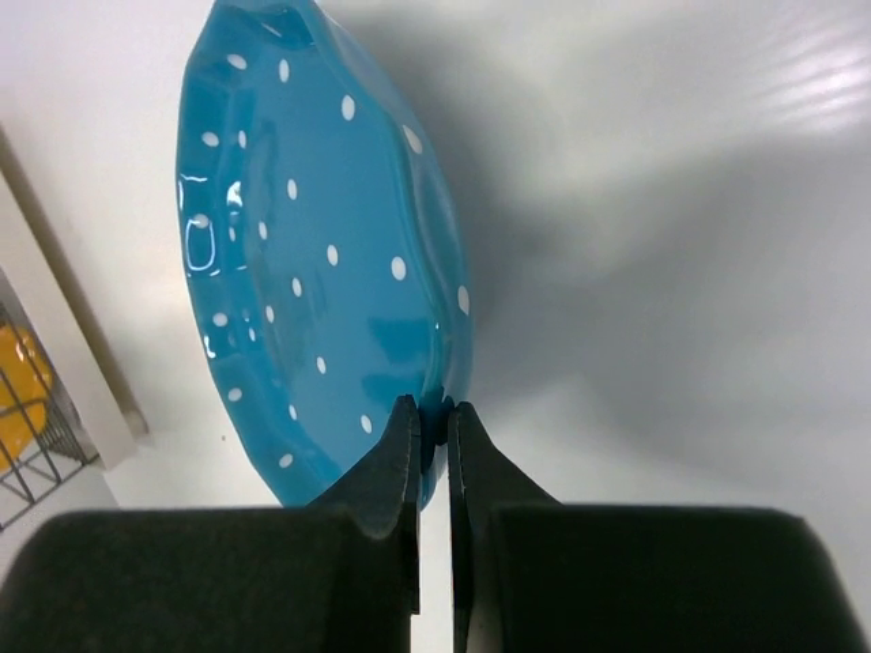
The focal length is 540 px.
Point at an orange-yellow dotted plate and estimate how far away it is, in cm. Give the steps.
Pixel: (19, 353)
Edge pixels: (26, 331), (26, 446)
Size in pixels = 446 - 331 = 115 px
Real size ≈ 11.7 cm
Depth = focal length * real size / size in pixels = 540 * 11.7 / 115 = 54.9 cm
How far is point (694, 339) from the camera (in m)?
0.167
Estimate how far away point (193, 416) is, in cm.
45.6
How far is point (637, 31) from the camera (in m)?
0.145
